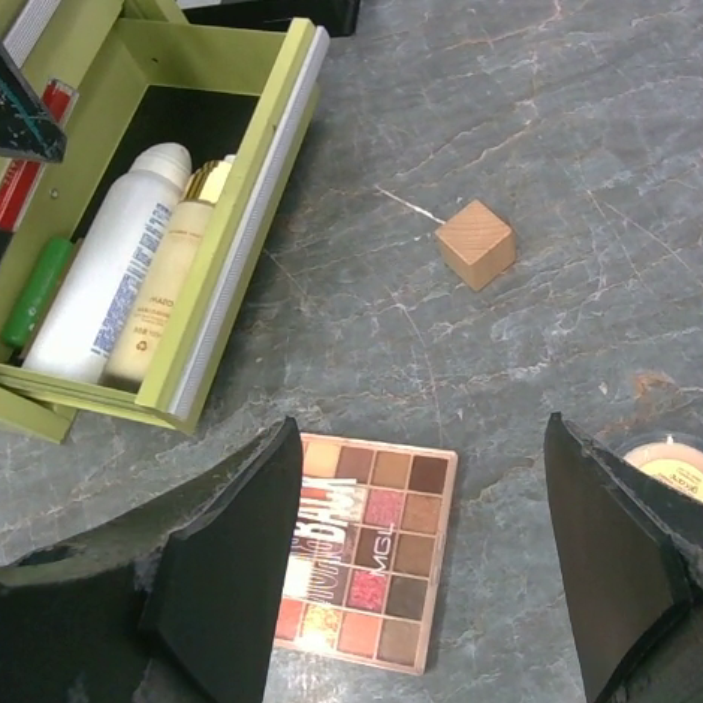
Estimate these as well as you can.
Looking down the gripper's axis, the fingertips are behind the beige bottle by 0.195 meters.
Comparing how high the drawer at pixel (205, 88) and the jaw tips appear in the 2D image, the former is higher.
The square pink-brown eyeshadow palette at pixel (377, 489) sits 0.176 meters from the gripper's fingertips.
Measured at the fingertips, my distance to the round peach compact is 0.169 meters.
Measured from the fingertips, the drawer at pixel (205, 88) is 0.386 meters away.
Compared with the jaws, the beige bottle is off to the left.
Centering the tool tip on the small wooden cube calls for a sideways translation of 0.025 meters to the right.
